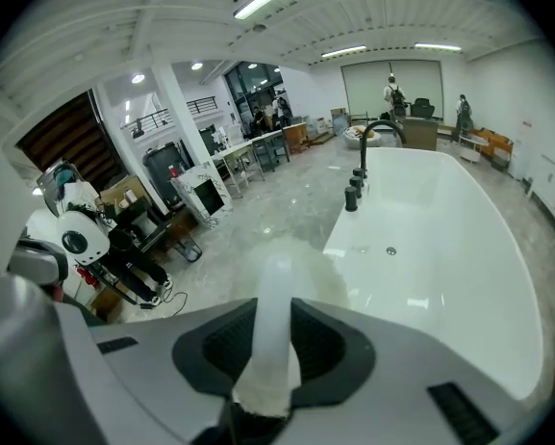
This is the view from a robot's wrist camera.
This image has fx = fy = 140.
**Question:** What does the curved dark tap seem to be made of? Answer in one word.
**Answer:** Metal

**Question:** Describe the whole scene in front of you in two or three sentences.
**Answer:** A fisheye view shows a large indoor space with a white ceiling, ceiling lights and a shiny grey floor. A white bathtub with a dark curved tap fills much of the right side, while a person stands among equipment on the left. Other people, tables and boxes can be seen further back, and your gripper is at the bottom.

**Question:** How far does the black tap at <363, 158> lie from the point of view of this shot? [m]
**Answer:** about 0.63 m

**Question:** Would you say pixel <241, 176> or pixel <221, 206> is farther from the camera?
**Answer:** pixel <241, 176>

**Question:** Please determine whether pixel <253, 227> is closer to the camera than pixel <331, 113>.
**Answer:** yes

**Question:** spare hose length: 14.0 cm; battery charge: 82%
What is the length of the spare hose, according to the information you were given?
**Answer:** 14.0 cm

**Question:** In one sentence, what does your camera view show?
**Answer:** It shows a wide-angle view of a bright workshop-like room with a white bathtub on the right, several people in the background and to the left, and gripper parts in the foreground.

